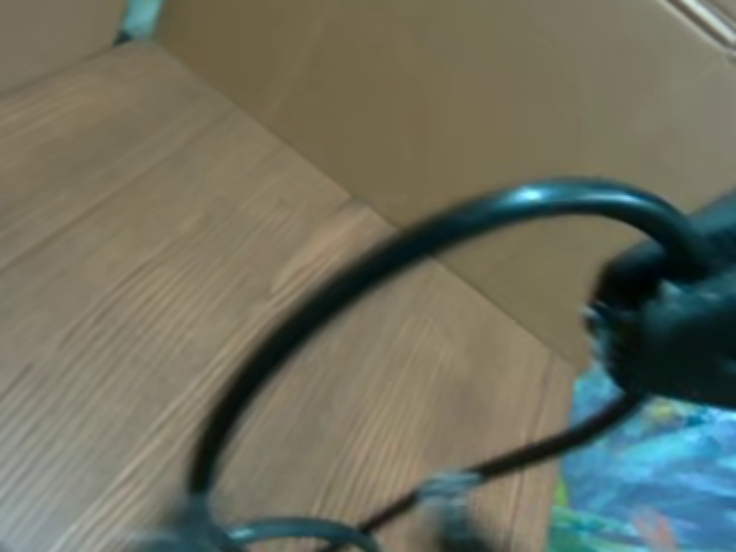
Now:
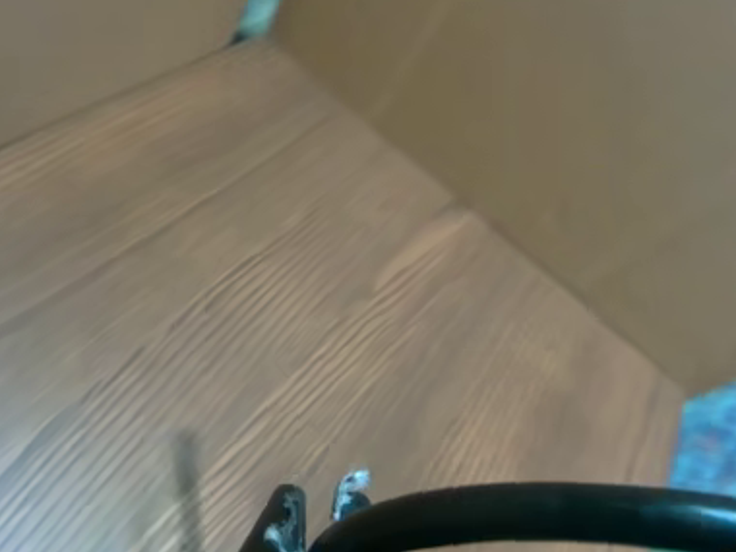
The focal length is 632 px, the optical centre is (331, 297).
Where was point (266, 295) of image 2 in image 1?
[162, 301]
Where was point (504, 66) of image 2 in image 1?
[390, 65]
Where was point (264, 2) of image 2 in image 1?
[147, 3]
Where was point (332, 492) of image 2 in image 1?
[239, 496]
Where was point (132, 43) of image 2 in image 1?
[4, 44]
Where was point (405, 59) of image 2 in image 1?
[294, 58]
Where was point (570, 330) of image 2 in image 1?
[466, 318]
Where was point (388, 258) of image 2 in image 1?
[286, 257]
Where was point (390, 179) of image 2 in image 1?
[285, 178]
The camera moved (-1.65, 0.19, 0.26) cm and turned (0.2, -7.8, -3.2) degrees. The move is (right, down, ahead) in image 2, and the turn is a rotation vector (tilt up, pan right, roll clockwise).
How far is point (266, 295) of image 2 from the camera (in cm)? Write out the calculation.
Match in image 1: (162, 301)
Lens distortion: small
Without the rotation = (162, 301) rotated by (-0.2, 7.8, 3.2) degrees = (251, 296)
Disparity in x = 251 - 266 = -15 px
Pixels from centre = 251 - 331 = -80 px
Depth = (focal length * move right - pixels from centre * move ahead) / disparity = (632 * (-1.65) - (-80) * 0.26) / (-15) = (-1042.8 - (-20.8)) / (-15) = -1022 / (-15) = 68.1 cm
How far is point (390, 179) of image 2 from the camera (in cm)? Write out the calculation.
Match in image 1: (285, 178)
Lens distortion: small
Without the rotation = (285, 178) rotated by (-0.2, 7.8, 3.2) degrees = (378, 180)
Disparity in x = 378 - 390 = -12 px
Pixels from centre = 378 - 331 = 47 px
Depth = (focal length * move right - pixels from centre * move ahead) / disparity = (632 * (-1.65) - 47 * 0.26) / (-12) = (-1042.8 - 12.22) / (-12) = -1055.02 / (-12) = 87.9 cm
